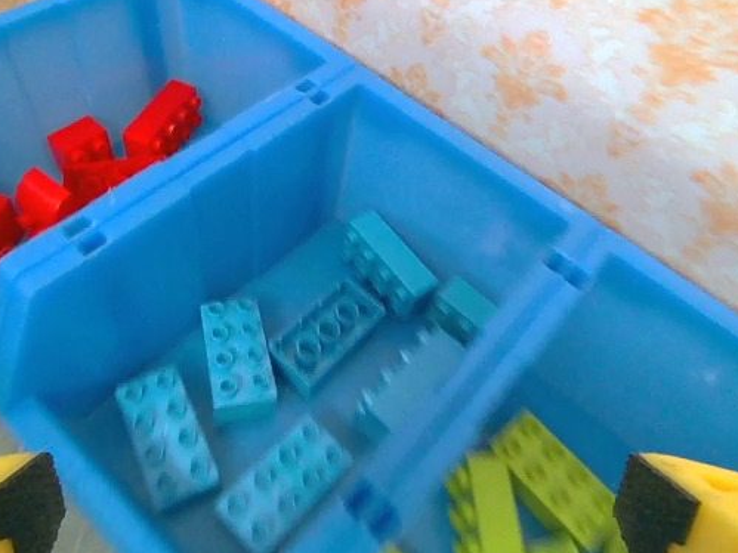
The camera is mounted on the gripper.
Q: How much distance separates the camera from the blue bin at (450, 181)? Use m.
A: 0.304 m.
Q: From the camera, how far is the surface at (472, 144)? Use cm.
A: 29.2 cm.
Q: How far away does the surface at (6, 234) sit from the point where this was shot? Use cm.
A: 32.1 cm.
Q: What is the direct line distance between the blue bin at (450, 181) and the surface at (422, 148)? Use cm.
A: 2.3 cm.
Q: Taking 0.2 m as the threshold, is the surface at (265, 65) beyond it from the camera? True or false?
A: True.
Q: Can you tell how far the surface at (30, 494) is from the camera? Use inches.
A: 3.3 in.
